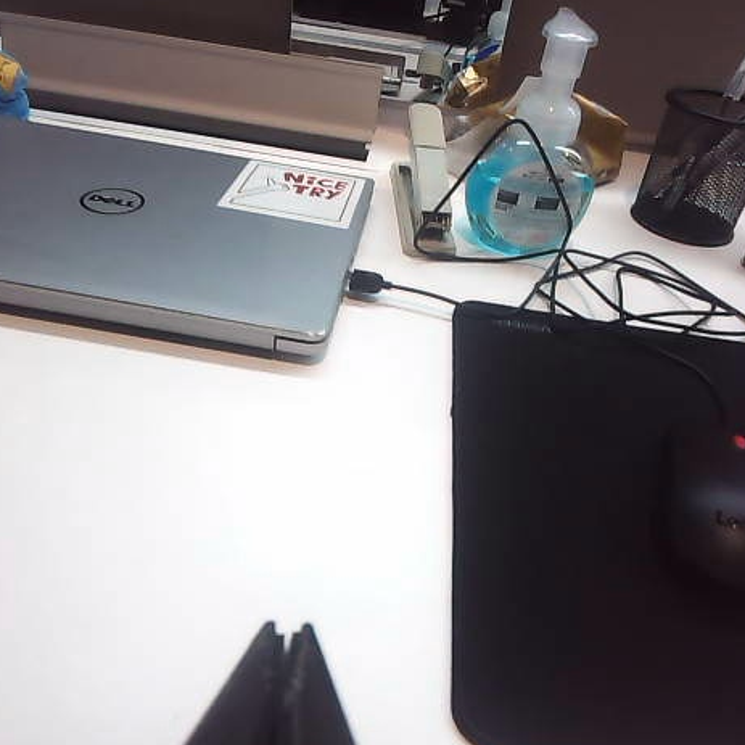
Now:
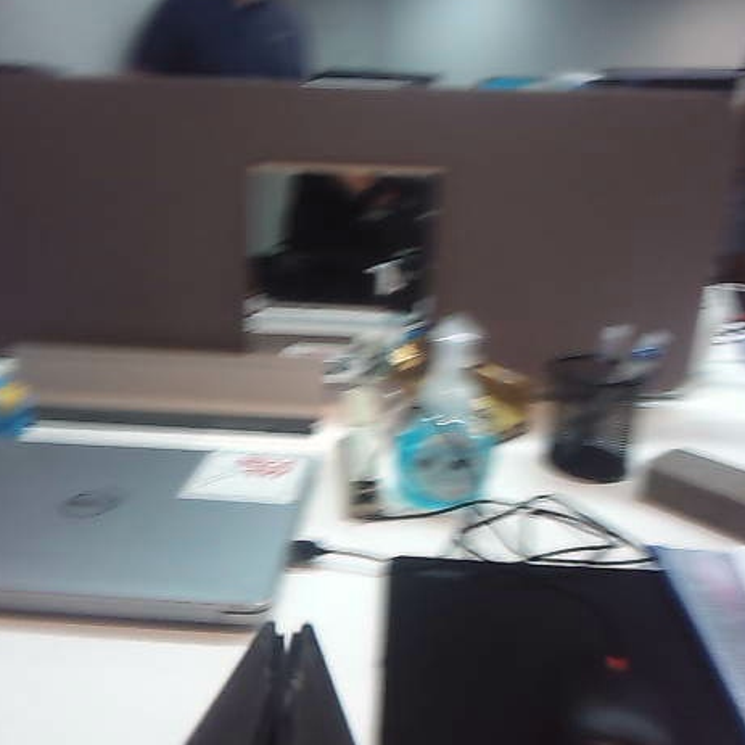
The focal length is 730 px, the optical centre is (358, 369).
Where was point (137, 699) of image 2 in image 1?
[178, 420]
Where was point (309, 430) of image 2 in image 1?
[363, 152]
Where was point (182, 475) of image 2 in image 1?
[220, 182]
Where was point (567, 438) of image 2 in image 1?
[669, 191]
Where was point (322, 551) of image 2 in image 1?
[386, 285]
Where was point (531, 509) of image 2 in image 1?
[625, 265]
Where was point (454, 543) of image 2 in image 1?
[537, 292]
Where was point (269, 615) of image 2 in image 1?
[326, 349]
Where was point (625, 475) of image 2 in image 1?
[732, 240]
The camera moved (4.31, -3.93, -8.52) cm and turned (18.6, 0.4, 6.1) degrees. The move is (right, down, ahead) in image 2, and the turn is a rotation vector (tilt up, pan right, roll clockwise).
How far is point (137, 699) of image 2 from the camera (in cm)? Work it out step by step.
Same point in image 1: (178, 420)
Lens distortion: small
With the camera's turn undone = (178, 420) rotated by (-18.6, -0.4, -6.1) degrees = (177, 694)
Disparity in x = 177 - 137 = 40 px
Pixels from centre = 177 - 358 = -181 px
Depth = (focal length * move right - pixels from centre * move ahead) / disparity = (730 * 4.31 - (-181) * (-8.52)) / 40 = (3146.3 - 1542.12) / 40 = 1604.18 / 40 = 40.1 cm
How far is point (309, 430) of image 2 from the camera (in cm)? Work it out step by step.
Same point in image 1: (363, 152)
Lens distortion: small
With the camera's turn undone = (363, 152) rotated by (-18.6, -0.4, -6.1) degrees = (348, 396)
Disparity in x = 348 - 309 = 39 px
Pixels from centre = 348 - 358 = -10 px
Depth = (focal length * move right - pixels from centre * move ahead) / disparity = (730 * 4.31 - (-10) * (-8.52)) / 39 = (3146.3 - 85.2) / 39 = 3061.1 / 39 = 78.5 cm
